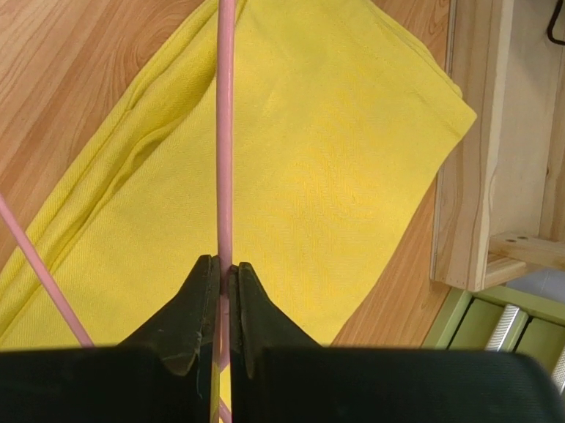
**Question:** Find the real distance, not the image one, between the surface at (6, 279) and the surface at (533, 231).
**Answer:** 24.4 inches

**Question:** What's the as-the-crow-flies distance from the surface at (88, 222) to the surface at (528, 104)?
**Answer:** 20.9 inches

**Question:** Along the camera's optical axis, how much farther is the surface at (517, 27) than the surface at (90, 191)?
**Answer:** 11.0 inches

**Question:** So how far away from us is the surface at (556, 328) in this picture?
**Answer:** 19.2 inches

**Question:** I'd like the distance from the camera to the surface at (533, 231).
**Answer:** 25.5 inches

